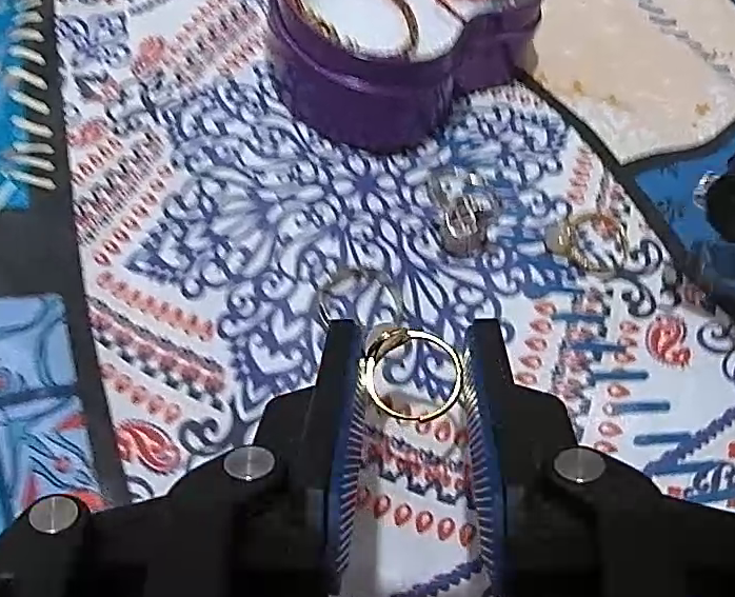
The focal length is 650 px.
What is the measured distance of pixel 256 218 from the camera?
18.0 cm

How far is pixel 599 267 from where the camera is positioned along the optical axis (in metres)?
0.175

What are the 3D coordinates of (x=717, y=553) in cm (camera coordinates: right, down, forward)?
(4.0, 3.3, 6.5)

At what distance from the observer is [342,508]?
0.277ft

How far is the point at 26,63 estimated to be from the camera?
205 mm

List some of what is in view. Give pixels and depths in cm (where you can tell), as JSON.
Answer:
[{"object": "faint thin ring", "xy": [349, 291]}, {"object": "chunky silver ring", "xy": [465, 217]}, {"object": "heart-shaped purple tin", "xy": [404, 26], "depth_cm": 20.0}, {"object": "thin gold hoop ring", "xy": [591, 243]}]

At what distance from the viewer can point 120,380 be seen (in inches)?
6.22

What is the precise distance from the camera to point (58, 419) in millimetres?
147

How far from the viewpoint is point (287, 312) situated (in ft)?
0.548

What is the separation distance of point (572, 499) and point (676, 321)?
10.6cm

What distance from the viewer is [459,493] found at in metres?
0.145

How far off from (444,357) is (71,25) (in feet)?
0.592

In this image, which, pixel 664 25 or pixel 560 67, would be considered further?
pixel 664 25

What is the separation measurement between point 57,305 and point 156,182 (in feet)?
0.167

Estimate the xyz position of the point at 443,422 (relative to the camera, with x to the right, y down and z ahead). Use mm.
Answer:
(18, 30, 155)

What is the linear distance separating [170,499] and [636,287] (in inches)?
5.47

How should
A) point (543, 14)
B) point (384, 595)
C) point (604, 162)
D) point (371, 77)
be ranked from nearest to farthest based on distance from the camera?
point (384, 595), point (371, 77), point (604, 162), point (543, 14)

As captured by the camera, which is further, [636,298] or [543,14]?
[543,14]
